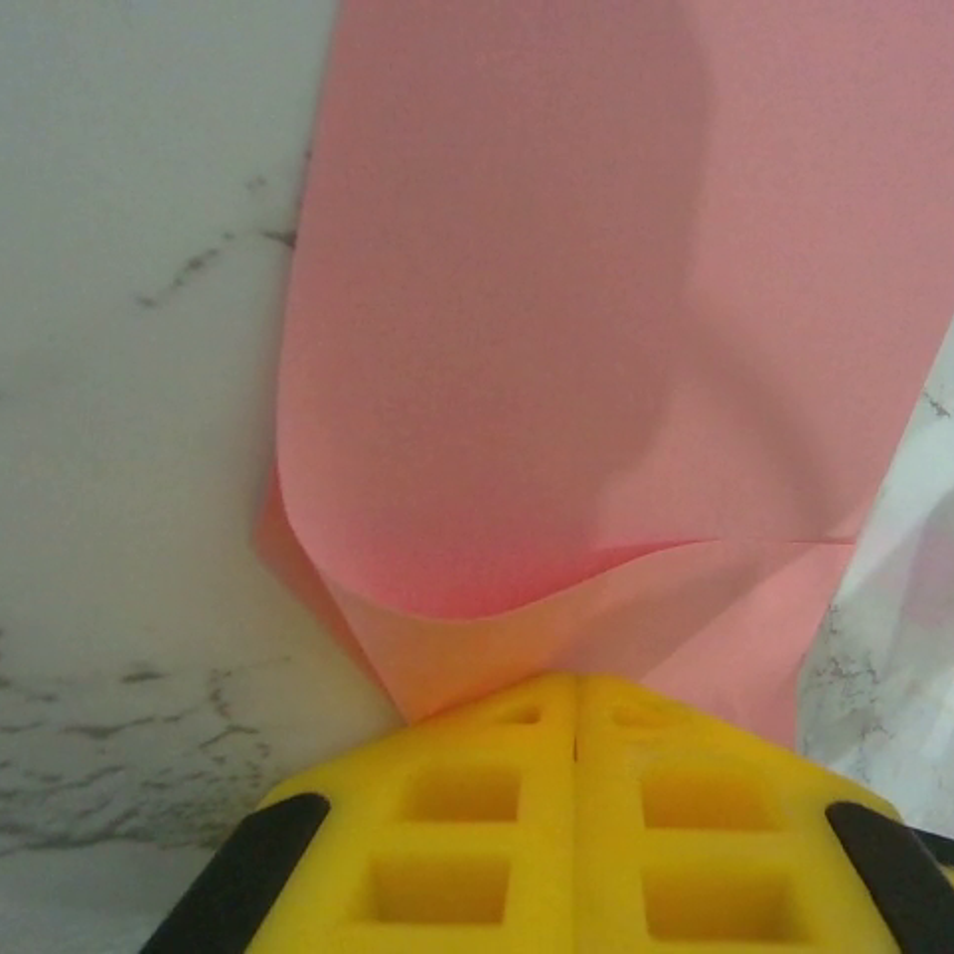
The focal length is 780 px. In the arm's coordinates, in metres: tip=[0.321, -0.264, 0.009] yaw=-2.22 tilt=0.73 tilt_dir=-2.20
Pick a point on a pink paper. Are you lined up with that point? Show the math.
Pink paper: at (635, 263)
Where the gripper would land if it went straight down: (575, 716)
Gap right in the image ~ 0.007 m
Gap up in the image ~ 0.053 m
Image right, in the arm's axes = (cos(yaw), sin(yaw)) = (cos(-2.22), sin(-2.22)) = (-0.605, -0.797)
Image up, in the arm's axes = (-sin(yaw), cos(yaw)) = (0.797, -0.605)
Move = gap right * image right + gap up * image up = 0.007 * (-0.605, -0.797) + 0.053 * (0.797, -0.605) = (0.038, -0.038) m
Target = tip + move = (0.321, -0.264) + (0.038, -0.038) = (0.359, -0.302) m
Length of the move = sqrt(0.038**2 + (-0.038)**2) = 0.054 m
Lined up (within 0.02 m)? 0.054 >= 0.02, so no
